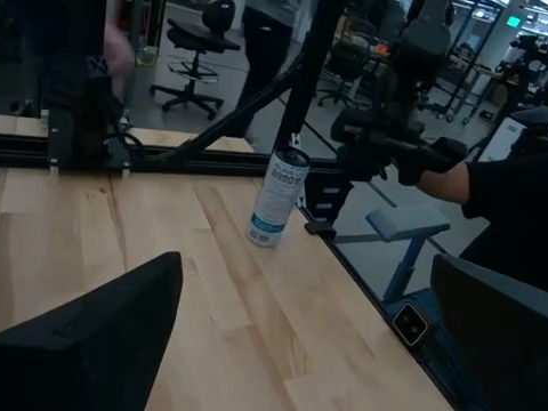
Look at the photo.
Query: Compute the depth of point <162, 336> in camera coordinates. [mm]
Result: 91
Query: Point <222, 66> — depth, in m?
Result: 3.991
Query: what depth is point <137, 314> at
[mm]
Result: 77
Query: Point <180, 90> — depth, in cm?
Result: 350.1
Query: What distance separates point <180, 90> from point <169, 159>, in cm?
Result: 306.4
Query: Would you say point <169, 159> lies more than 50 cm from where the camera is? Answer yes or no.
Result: yes
